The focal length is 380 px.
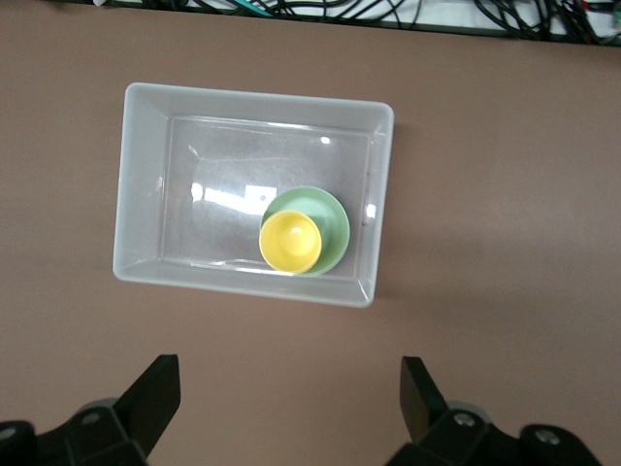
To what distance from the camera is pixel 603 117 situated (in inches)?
20.26

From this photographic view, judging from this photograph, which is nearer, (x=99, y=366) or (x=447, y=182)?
(x=447, y=182)

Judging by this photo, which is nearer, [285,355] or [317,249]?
[317,249]

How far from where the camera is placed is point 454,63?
1.709 ft

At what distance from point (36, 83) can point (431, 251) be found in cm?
62.5

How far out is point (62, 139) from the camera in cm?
54.9

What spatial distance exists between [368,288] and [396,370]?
16.0 centimetres

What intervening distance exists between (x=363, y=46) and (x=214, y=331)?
46.1cm

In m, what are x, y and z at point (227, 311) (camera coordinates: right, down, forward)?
(-0.126, 0.108, 0.551)

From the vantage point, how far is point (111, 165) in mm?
548

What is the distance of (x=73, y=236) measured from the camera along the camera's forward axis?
555 mm

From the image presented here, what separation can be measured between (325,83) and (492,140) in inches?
9.74

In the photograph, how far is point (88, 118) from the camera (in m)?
0.546

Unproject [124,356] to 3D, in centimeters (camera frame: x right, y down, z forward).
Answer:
(-28.3, 17.9, 56.0)

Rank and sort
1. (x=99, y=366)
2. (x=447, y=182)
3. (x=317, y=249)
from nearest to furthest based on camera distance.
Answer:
1. (x=317, y=249)
2. (x=447, y=182)
3. (x=99, y=366)

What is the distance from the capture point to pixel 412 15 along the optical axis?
1.718 feet

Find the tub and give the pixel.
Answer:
[146, 184]

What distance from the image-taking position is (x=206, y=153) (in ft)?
1.774
